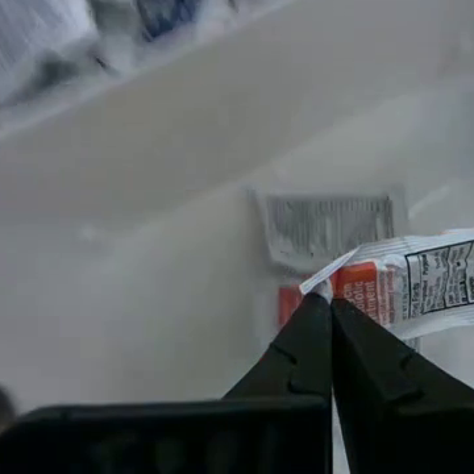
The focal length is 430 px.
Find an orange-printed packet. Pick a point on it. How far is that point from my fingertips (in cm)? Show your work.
Where the fingertips would meet: pixel (334, 315), depth ≈ 11.0 cm
Orange-printed packet: pixel (424, 283), depth ≈ 11.6 cm
Ahead = object depth - fingertip depth = 11.6 - 11.0 = 0.6 cm
Right of the fingertips ≈ 2.5 cm
Down from the fingertips ≈ -0.8 cm
Total distance = √(ahead² + right² + down²) = √(0.6² + 2.5² + (-0.8)²) = 2.7 cm
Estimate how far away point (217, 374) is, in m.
0.150
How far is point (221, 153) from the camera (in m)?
0.130
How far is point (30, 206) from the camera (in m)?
0.100
